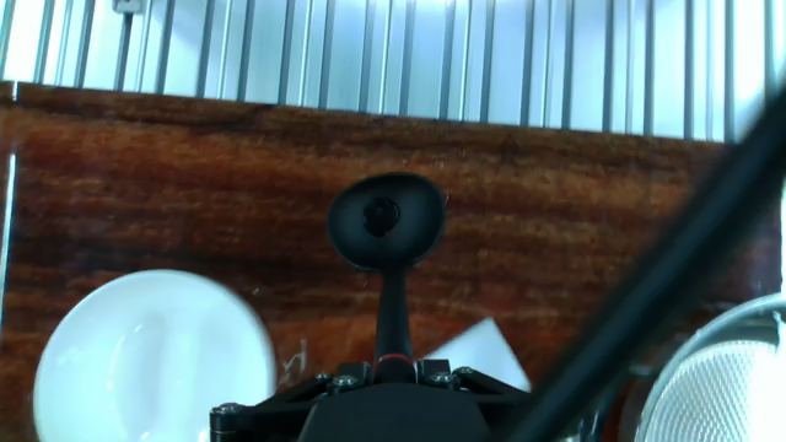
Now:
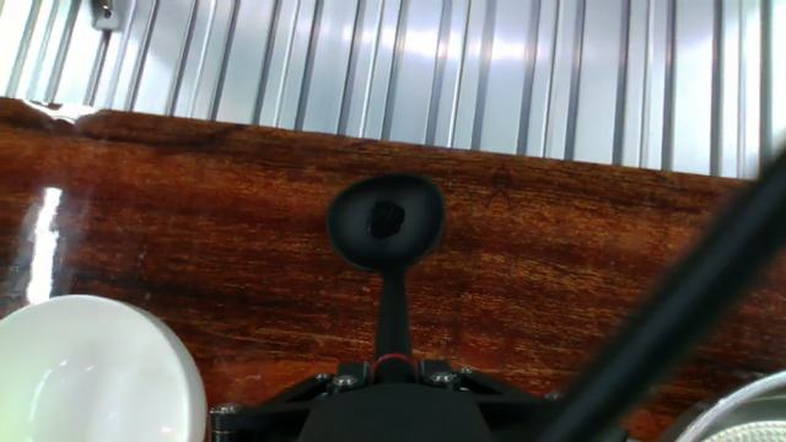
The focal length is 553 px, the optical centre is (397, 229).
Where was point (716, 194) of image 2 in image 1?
[689, 154]
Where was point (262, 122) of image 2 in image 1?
[288, 95]
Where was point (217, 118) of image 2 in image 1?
[246, 96]
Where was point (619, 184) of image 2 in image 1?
[609, 149]
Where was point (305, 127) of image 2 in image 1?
[329, 100]
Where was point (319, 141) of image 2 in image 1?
[343, 118]
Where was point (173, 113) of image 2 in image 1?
[203, 92]
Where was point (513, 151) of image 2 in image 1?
[518, 117]
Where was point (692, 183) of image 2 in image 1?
[669, 146]
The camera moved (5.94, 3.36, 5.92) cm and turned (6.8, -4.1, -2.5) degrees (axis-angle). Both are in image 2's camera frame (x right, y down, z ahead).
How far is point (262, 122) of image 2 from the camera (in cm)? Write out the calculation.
Match in image 1: (288, 95)
Lens distortion: small
With the camera's turn undone = (288, 95) rotated by (-6.8, 4.1, 2.5) degrees = (335, 160)
Shift in x = 335 − 262 = 73 px
Pixels from centre = 335 − 397 = -62 px
Depth = (focal length × move right − pixels from centre × move ahead) ÷ shift = (553 × 5.94 − (-62) × 5.92) ÷ 73 = (3284.82 − (-367.04)) ÷ 73 = 3651.86 ÷ 73 = 50.0 cm
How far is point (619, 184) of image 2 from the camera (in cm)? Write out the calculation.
Match in image 1: (609, 149)
Lens distortion: small
With the camera's turn undone = (609, 149) rotated by (-6.8, 4.1, 2.5) degrees = (656, 224)
Shift in y = 224 − 184 = 40 px
Pixels from centre = 224 − 229 = -5 px
Depth = (focal length × move down − pixels from centre × move ahead) ÷ shift = (553 × 3.36 − (-5) × 5.92) ÷ 40 = (1858.08 − (-29.6)) ÷ 40 = 1887.68 ÷ 40 = 47.2 cm
